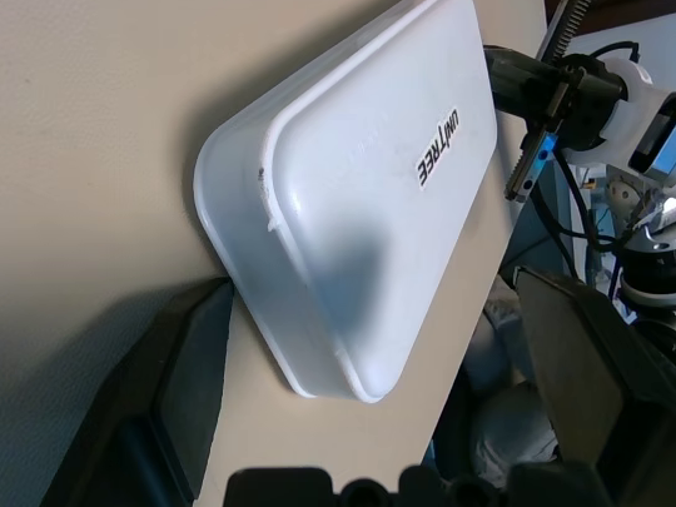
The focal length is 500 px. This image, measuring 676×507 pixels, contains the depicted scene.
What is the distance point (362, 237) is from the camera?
0.427 feet

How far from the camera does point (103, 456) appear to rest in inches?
2.69

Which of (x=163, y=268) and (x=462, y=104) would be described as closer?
(x=163, y=268)

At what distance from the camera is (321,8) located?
7.03 inches

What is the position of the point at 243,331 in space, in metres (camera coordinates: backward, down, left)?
(-0.141, 0.022, 0.027)

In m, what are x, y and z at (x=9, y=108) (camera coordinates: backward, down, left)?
(-0.090, -0.026, 0.060)

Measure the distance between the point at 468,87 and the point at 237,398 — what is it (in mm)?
164

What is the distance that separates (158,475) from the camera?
8.0cm

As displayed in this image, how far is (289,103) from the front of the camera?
117 mm

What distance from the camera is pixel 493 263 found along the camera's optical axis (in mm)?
377

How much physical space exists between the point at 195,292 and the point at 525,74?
0.926 ft

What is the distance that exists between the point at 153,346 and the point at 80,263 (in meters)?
0.03

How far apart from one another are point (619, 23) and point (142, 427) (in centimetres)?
243.2

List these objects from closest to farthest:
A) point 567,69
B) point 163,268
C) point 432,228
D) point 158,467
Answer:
point 158,467
point 163,268
point 432,228
point 567,69

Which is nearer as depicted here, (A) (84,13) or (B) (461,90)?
(A) (84,13)

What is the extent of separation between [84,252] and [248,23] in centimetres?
8.4

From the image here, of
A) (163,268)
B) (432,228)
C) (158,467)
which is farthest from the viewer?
(432,228)

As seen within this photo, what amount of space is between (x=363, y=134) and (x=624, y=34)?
7.802 feet

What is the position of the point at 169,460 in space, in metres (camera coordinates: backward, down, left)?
(-0.080, 0.034, 0.028)

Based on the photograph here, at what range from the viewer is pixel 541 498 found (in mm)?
59

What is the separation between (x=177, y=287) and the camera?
0.12 m

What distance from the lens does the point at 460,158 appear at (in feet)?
0.66

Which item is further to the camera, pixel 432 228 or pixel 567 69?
pixel 567 69
